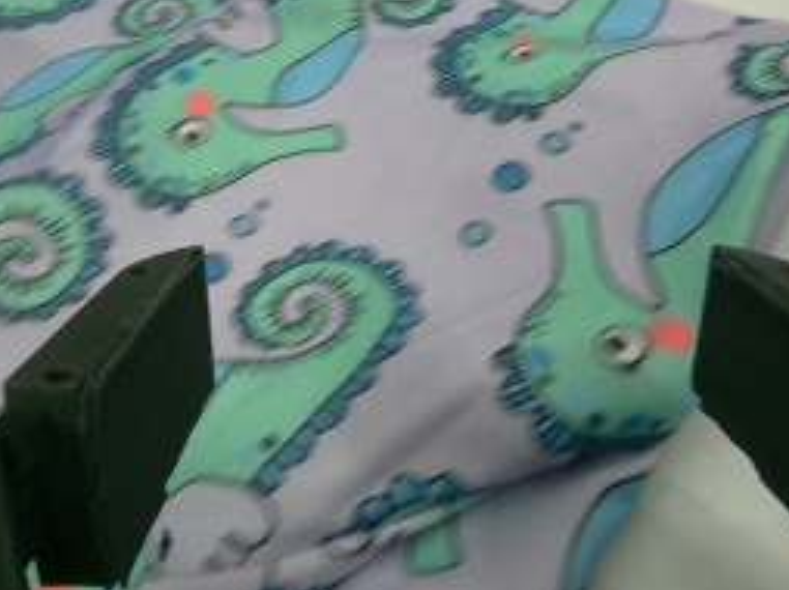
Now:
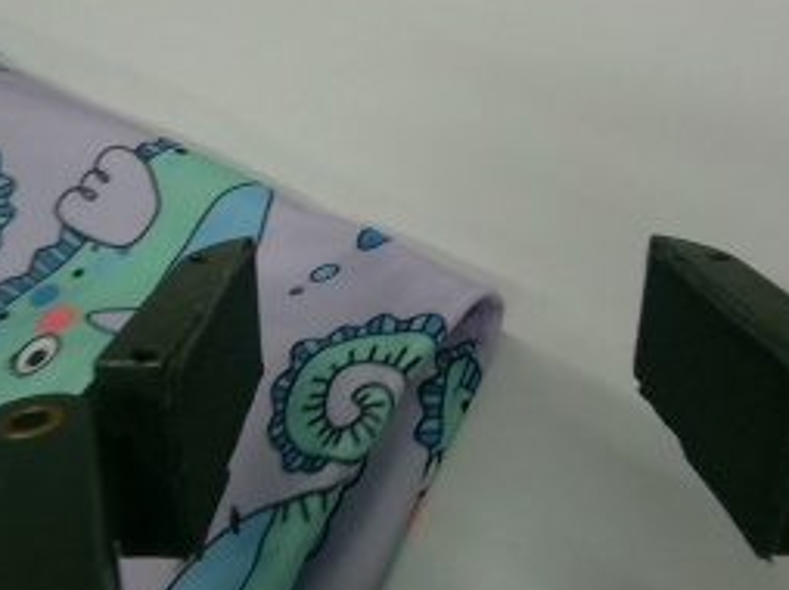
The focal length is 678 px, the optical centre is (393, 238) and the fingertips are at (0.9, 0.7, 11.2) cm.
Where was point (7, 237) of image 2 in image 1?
[459, 1]
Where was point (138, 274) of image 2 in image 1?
[565, 30]
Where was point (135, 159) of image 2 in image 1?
out of view
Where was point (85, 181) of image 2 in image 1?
out of view
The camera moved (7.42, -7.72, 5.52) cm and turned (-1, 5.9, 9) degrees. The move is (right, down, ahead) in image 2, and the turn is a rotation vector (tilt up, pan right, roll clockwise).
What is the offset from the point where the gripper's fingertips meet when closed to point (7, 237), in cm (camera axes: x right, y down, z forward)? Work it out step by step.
Same point in image 1: (459, 1)
Lens distortion: small
Corrected for the turn = (459, 1) rotated by (1, -5.9, -9) degrees = (351, -14)
Disparity in x = 351 - 7 = 344 px
Pixels from centre = 351 - 393 = -42 px
Depth = (focal length × move right - pixels from centre × move ahead) / disparity = (678 × 7.42 - (-42) × 5.52) / 344 = (5030.76 - (-231.84)) / 344 = 5262.6 / 344 = 15.3 cm
Right of the camera = (x - centre x) × depth / focal length = (7 - 393) × 15.3 / 678 = -8.7 cm
Down from the camera = (y - centre y) × depth / focal length = (237 - 238) × 15.3 / 678 = 0.0 cm
Offset = (right, down, depth) - fingertips = (-8.7, 0.0, 15.3) - (0.9, 0.7, 11.2) = (-9.6, -0.7, 4.1) cm
Would the fingertips close on that exact spot? no
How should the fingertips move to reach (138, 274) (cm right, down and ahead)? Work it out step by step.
Same point in image 1: (565, 30)
Lens distortion: small
Corrected for the turn = (565, 30) rotated by (1, -5.9, -9) degrees = (459, 2)
Disparity in x = 459 - 138 = 321 px
Pixels from centre = 459 - 393 = 66 px
Depth = (focal length × move right - pixels from centre × move ahead) / disparity = (678 × 7.42 - 66 × 5.52) / 321 = (5030.76 - 364.32) / 321 = 4666.44 / 321 = 14.5 cm
Right of the camera = (x - centre x) × depth / focal length = (138 - 393) × 14.5 / 678 = -5.5 cm
Down from the camera = (y - centre y) × depth / focal length = (274 - 238) × 14.5 / 678 = 0.8 cm
Offset = (right, down, depth) - fingertips = (-5.5, 0.8, 14.5) - (0.9, 0.7, 11.2) = (-6.4, 0.1, 3.3) cm
Would the fingertips close on that exact spot? no
